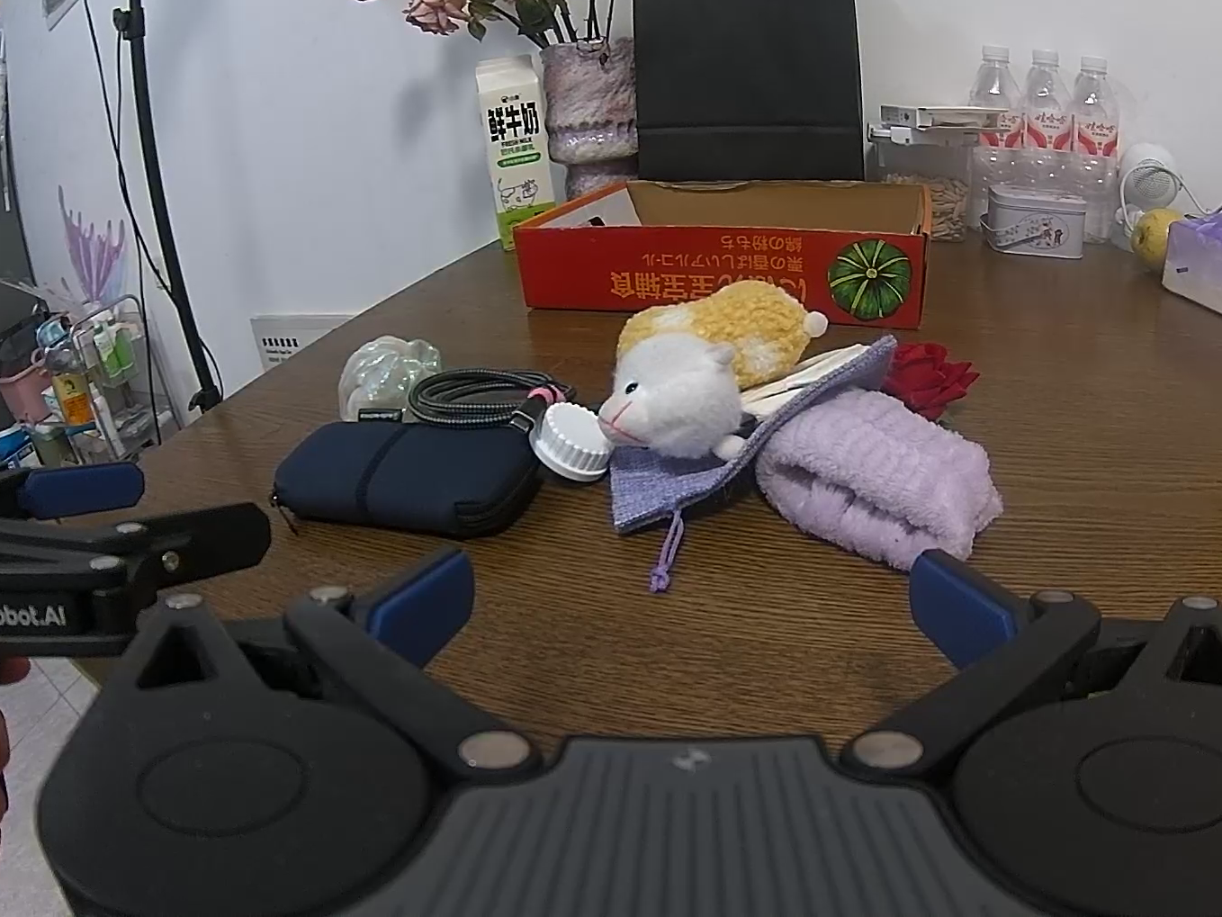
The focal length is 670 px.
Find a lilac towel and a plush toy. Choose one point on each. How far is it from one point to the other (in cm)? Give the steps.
Lilac towel: pixel (869, 476), depth ≈ 24.4 cm
Plush toy: pixel (754, 318), depth ≈ 33.7 cm
Offset in the image plane ≈ 7.8 cm
Depth offset = 33.7 - 24.4 = 9.3 cm
Total distance = √(offset in the image plane² + depth offset²) = √(7.8² + 9.3²) = 12.1 cm
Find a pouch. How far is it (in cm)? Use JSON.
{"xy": [429, 480], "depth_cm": 27.9}
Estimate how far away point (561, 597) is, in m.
0.247
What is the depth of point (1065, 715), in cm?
5.6
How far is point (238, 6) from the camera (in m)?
0.887
